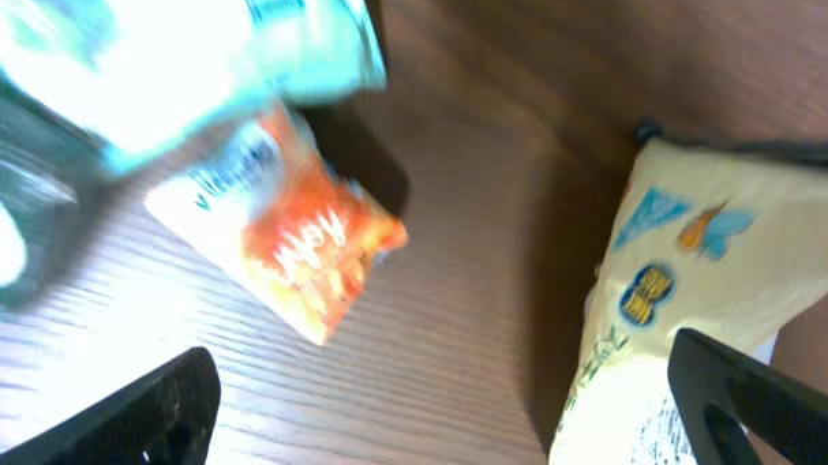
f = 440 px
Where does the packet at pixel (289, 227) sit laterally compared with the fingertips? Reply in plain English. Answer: 1.8 in to the left, approximately.
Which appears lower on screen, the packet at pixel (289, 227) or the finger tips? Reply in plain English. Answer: The finger tips are lower in the picture.
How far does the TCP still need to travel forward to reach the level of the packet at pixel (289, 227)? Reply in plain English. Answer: The packet at pixel (289, 227): 2.0 in.
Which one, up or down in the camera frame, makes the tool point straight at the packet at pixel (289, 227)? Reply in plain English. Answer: The answer is up.
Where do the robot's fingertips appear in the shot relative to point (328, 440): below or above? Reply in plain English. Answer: The robot's fingertips appear above point (328, 440) in the shot.
